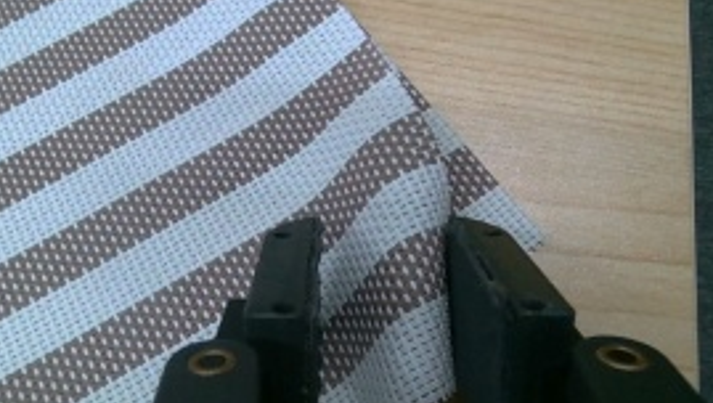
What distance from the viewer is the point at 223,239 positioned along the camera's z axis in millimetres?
102

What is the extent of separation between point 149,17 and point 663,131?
119 mm

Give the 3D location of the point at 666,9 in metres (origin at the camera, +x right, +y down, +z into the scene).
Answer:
(0.072, -0.044, 0.137)

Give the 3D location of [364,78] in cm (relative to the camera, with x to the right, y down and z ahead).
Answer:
(0.2, -2.7, 12.9)

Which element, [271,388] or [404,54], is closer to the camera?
[271,388]

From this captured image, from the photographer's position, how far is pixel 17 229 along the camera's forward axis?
10.4 cm

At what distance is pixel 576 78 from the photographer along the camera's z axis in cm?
13.1

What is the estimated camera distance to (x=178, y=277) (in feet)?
0.33

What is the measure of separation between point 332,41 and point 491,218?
5.4 centimetres

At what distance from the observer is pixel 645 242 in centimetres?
11.6

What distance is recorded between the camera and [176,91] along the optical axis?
0.401 feet

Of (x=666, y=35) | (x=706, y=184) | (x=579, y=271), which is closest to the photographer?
(x=579, y=271)

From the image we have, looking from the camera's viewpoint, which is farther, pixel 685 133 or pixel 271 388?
pixel 685 133

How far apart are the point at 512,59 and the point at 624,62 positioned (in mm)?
25

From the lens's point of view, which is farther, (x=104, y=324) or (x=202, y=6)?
(x=202, y=6)

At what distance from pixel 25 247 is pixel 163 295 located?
0.093 feet

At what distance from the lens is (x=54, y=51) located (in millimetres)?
134

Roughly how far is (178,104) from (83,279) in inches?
1.58

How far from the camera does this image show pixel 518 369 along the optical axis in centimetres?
7.0

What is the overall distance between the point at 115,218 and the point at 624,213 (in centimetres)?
10.0

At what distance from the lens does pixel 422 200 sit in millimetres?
96

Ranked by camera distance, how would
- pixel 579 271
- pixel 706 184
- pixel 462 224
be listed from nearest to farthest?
pixel 462 224, pixel 579 271, pixel 706 184

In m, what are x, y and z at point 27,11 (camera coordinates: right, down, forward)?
(-0.080, -0.046, 0.138)
